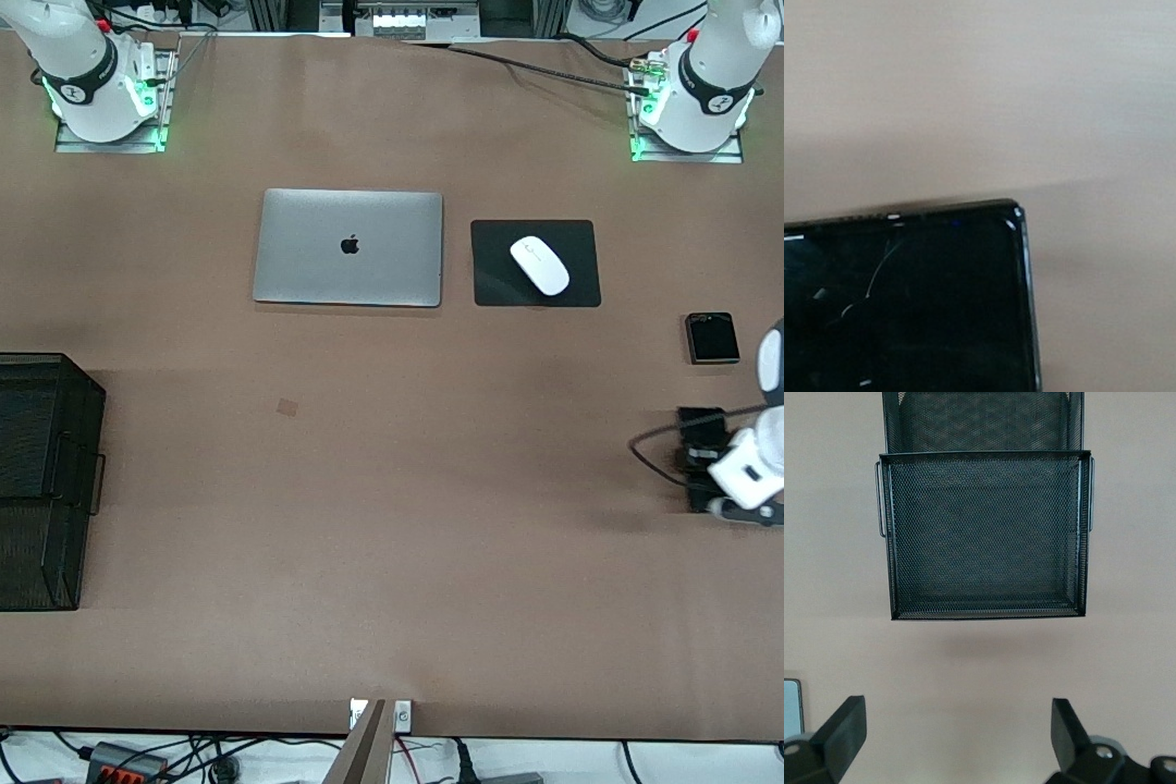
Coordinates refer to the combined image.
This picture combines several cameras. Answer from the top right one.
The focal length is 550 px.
Who's farther from the camera here, the spot at (1021,187) or the long black phone at (889,343)?
The spot at (1021,187).
Who's farther from the camera here, the spot at (901,175) or the spot at (939,363)?
The spot at (901,175).
Who's farther from the camera here, the spot at (962,332) or the spot at (1062,1)?
The spot at (1062,1).
Say the depth of the spot at (1089,258). Answer in inches.
Approximately 6.7 inches.
